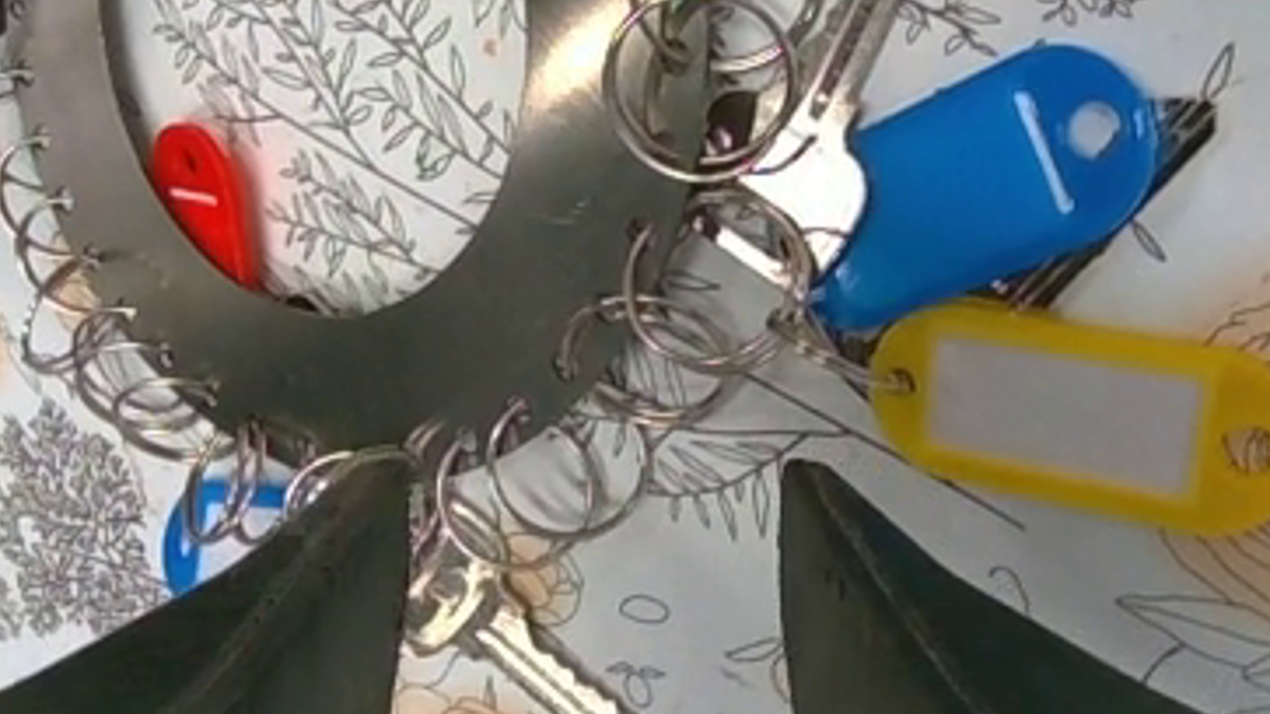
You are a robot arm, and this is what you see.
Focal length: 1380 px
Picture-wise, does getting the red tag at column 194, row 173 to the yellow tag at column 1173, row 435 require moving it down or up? down
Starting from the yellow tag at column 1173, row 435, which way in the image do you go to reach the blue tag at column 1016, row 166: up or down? up
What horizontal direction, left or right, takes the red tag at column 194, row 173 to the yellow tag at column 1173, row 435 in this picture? right
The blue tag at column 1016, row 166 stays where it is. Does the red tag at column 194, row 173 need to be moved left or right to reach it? right
